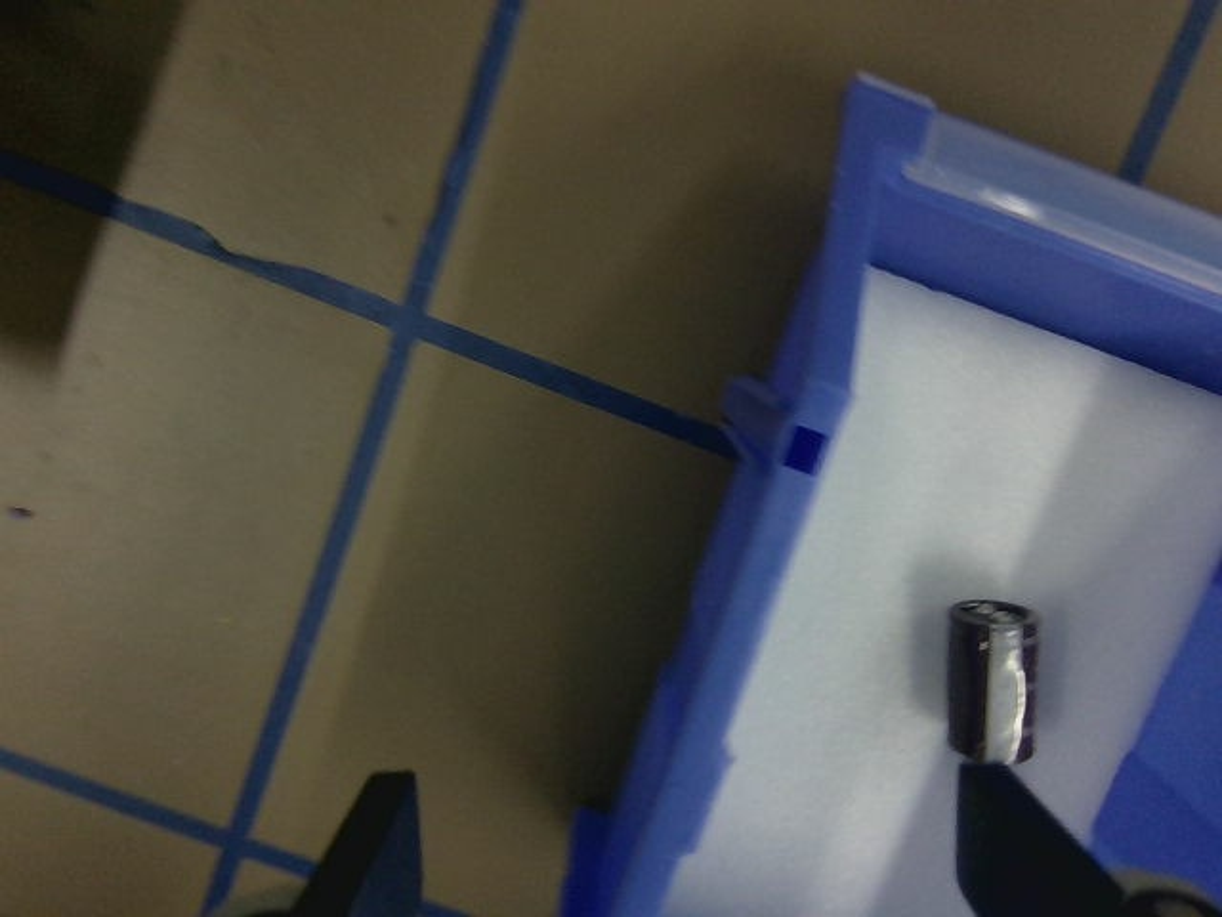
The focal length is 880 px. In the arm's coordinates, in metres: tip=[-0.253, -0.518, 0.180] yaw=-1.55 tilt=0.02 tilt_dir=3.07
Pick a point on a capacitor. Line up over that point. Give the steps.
Capacitor: at (995, 635)
Where the gripper would land: (648, 552)
Error right in the picture ≈ 0.127 m
Error up in the picture ≈ -0.030 m
Picture right, in the arm's axes = (cos(yaw), sin(yaw)) = (cos(-1.55), sin(-1.55)) = (0.021, -1.000)
Picture up, in the arm's axes = (-sin(yaw), cos(yaw)) = (1.000, 0.021)
Move = error right × picture right + error up × picture up = 0.127 × (0.021, -1.000) + (-0.030) × (1.000, 0.021) = (-0.027, -0.128) m
Goal = tip + move = (-0.253, -0.518) + (-0.027, -0.128) = (-0.280, -0.646) m
Distance to move = √((-0.027)² + (-0.128)²) = 0.131 m
Lined up before moving (within 0.02 m)? 0.131 ≥ 0.02, so no
